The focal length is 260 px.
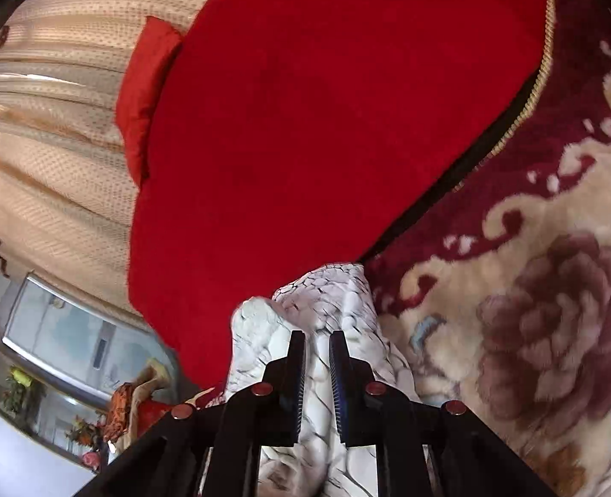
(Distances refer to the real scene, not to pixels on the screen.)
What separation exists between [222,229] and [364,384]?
45.4 cm

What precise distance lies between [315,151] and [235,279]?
0.311 m

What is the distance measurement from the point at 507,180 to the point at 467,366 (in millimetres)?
170

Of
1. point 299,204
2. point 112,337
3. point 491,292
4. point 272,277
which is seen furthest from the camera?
point 112,337

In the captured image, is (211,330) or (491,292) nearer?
(491,292)

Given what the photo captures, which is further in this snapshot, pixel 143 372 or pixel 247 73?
pixel 143 372

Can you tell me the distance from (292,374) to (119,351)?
1.586m

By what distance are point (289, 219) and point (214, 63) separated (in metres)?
0.303

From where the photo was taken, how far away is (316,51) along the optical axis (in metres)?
0.273

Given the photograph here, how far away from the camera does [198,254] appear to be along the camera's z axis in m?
0.560

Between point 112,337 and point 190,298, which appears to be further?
point 112,337

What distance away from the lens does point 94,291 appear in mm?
1123

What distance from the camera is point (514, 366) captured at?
118mm

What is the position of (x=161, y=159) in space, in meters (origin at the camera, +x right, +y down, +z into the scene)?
(-0.317, -0.202, 0.497)

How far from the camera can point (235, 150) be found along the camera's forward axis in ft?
1.310

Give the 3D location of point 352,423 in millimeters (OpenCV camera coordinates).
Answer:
(14, 52, 65)

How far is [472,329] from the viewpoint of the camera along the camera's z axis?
0.163 m

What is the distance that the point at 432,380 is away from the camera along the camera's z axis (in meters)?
0.173

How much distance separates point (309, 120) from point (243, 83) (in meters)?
0.135

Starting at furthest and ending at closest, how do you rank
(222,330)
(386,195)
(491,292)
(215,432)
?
(222,330) → (386,195) → (491,292) → (215,432)

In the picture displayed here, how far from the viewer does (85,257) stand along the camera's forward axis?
3.177 feet

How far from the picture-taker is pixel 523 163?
0.173 metres

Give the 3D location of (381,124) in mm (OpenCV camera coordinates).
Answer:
(86, -144, 270)
